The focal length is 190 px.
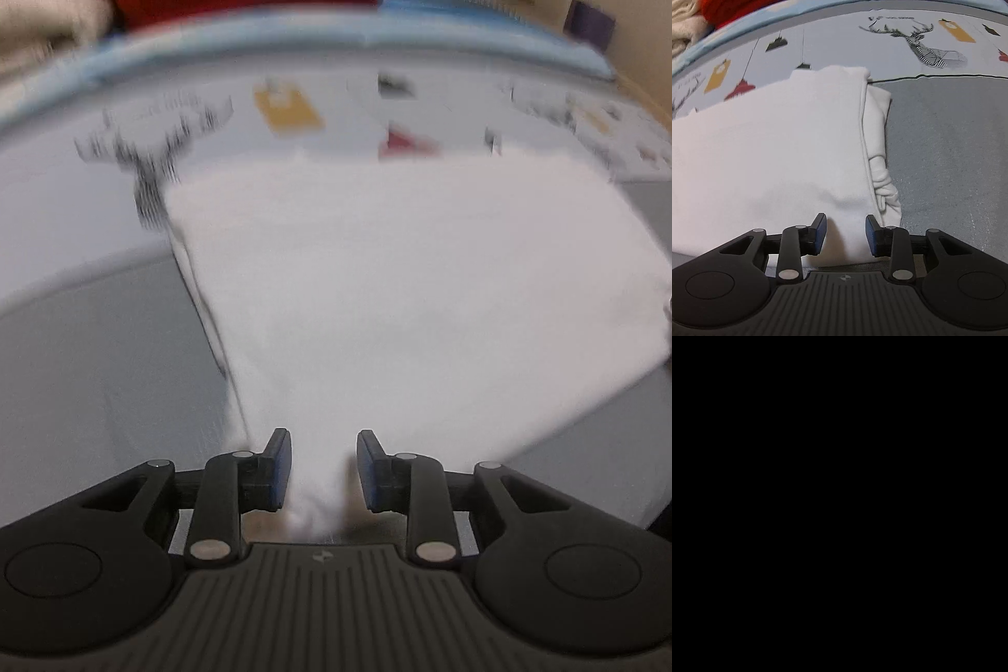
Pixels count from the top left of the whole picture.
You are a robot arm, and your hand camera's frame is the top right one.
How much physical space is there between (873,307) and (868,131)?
0.599 ft

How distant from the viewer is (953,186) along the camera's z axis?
19.9 cm

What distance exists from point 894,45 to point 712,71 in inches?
18.96

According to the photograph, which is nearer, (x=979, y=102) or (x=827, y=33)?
(x=979, y=102)

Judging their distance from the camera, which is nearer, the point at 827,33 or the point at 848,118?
the point at 848,118

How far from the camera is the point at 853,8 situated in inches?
16.82

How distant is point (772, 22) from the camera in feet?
1.562

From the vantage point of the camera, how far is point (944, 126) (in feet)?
0.763

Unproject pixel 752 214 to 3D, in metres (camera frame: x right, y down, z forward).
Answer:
(-0.090, 0.046, 0.180)

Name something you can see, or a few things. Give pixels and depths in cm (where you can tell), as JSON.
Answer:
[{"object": "tucked sleeve", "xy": [879, 144], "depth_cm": 18.3}, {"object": "grey band", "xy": [964, 155]}, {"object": "red blanket", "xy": [726, 10]}]

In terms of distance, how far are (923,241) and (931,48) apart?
388 mm

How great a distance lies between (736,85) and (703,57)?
38.7 centimetres

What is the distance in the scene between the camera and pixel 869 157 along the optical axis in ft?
0.571

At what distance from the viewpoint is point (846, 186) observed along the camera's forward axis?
16.7 cm

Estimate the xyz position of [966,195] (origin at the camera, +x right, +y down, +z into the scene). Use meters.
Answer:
(0.149, 0.032, 0.192)

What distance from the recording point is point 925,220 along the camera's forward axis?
0.628ft

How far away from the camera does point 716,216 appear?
185mm
